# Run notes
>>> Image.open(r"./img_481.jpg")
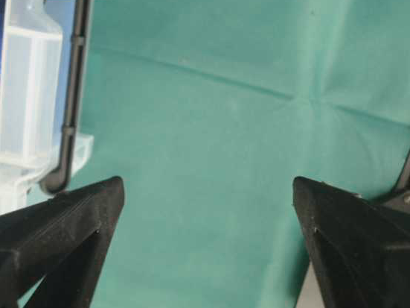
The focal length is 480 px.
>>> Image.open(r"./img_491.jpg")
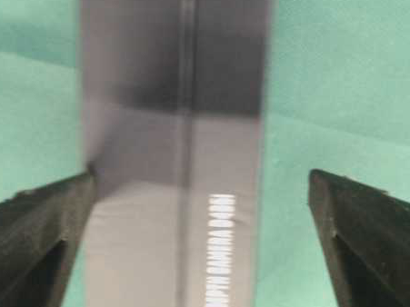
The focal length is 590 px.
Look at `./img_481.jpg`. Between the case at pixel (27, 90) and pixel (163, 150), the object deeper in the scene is pixel (163, 150).
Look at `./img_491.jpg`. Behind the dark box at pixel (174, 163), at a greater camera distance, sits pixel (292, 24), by 72 mm.
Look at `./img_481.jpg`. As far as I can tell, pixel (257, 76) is 403 mm from the camera.
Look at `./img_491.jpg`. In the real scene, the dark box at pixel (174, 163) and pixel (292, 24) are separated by 101 mm, point to point.
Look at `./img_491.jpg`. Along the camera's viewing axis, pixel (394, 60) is 240 mm out.
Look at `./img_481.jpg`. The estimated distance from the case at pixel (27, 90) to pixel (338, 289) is 195 mm.
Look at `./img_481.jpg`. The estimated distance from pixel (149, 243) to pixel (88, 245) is 323 mm.
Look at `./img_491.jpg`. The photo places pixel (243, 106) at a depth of 162 mm.
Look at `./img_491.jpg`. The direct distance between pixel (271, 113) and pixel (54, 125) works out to 98 mm.
